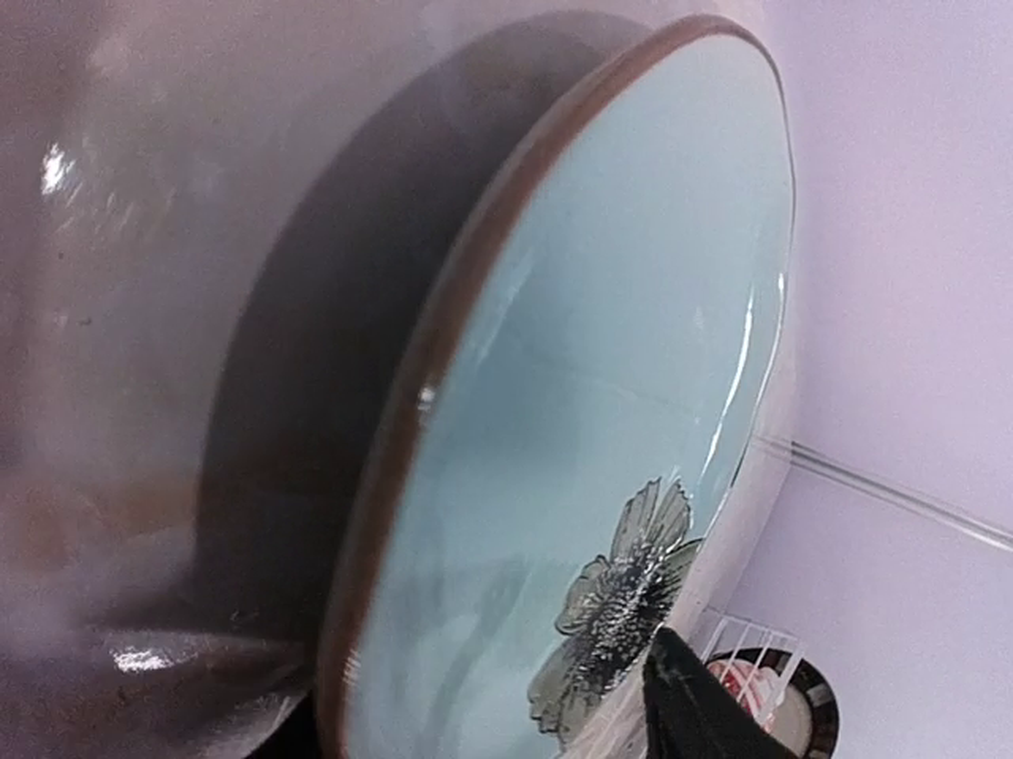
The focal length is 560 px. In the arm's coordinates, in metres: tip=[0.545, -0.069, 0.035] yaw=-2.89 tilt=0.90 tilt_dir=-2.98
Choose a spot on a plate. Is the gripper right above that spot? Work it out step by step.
Plate: pixel (561, 443)
Spot straight below the gripper: (462, 623)
Offset right in the picture ~ 0.033 m
Offset up in the picture ~ 0.025 m
Picture right, in the arm's axes = (cos(yaw), sin(yaw)) = (cos(-2.89), sin(-2.89)) = (-0.969, -0.249)
Picture up, in the arm's axes = (-sin(yaw), cos(yaw)) = (0.249, -0.969)
Move = offset right * picture right + offset up * picture up = 0.033 * (-0.969, -0.249) + 0.025 * (0.249, -0.969) = (-0.026, -0.032) m
New position = tip + move = (0.545, -0.069) + (-0.026, -0.032) = (0.519, -0.101) m
Length of the move = sqrt((-0.026)**2 + (-0.032)**2) = 0.041 m
Lined up (within 0.02 m)? 0.041 >= 0.02, so no
